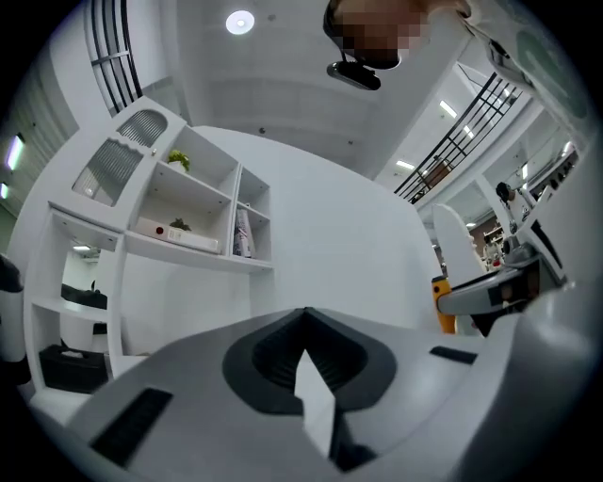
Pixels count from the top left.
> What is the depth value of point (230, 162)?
0.77 m
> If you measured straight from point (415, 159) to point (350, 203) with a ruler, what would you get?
5.54 m
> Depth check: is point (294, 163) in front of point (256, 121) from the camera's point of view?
Yes
